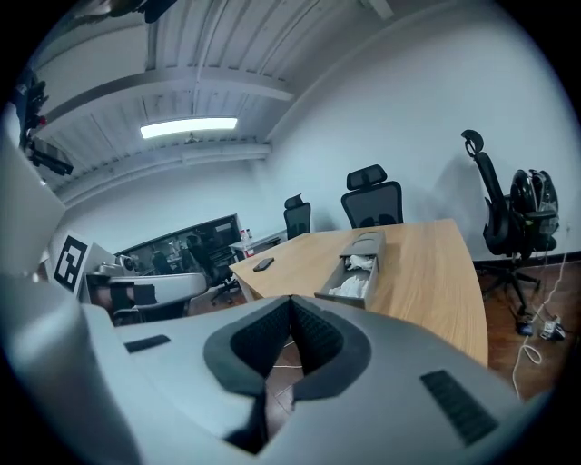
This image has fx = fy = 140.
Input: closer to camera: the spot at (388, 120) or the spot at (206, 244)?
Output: That would be the spot at (388, 120).
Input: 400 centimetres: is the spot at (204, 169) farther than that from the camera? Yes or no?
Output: no
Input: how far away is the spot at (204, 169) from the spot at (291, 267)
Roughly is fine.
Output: I get 298 centimetres.
